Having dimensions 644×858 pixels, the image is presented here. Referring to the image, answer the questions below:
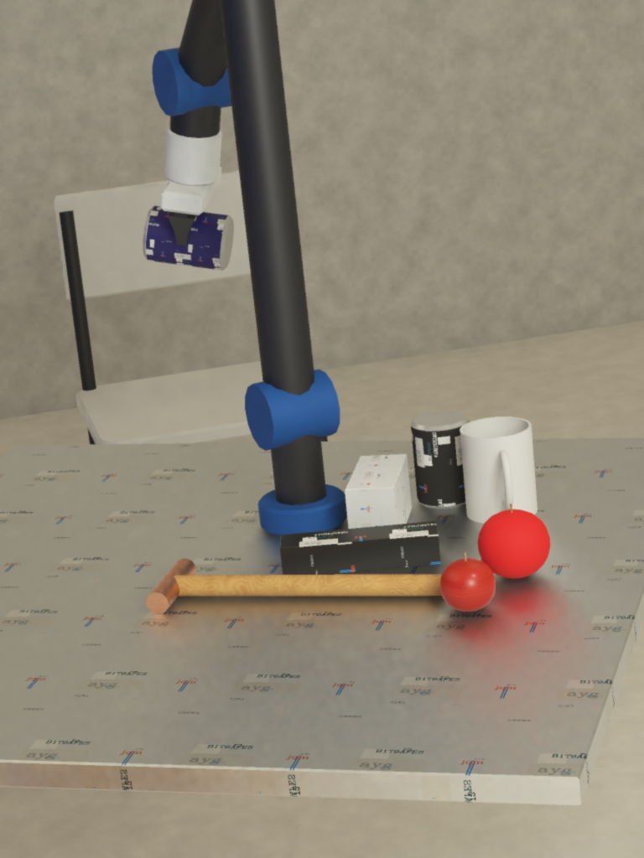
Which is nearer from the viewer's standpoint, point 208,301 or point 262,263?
point 262,263

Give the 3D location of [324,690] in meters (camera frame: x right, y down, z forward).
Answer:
(0.003, 0.271, 2.308)

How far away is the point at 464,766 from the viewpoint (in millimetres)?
2104

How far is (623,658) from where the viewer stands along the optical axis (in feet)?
7.66

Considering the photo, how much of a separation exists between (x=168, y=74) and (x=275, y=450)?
0.50 m

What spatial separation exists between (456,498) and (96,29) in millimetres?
3241

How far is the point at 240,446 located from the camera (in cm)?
316.4

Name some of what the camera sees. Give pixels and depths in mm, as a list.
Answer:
- can (199, 246): 2936 mm

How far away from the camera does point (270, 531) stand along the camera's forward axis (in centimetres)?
278.5

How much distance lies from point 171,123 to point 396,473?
21.94 inches

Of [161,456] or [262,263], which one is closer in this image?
[262,263]

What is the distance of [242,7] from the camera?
2.61 m

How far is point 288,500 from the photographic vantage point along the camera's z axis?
9.129ft

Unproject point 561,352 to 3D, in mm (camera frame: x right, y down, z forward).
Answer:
(654, -210, 6074)

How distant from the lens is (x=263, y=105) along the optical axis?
103.96 inches

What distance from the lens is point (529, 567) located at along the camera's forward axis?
2533 millimetres

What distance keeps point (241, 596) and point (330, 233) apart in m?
3.53
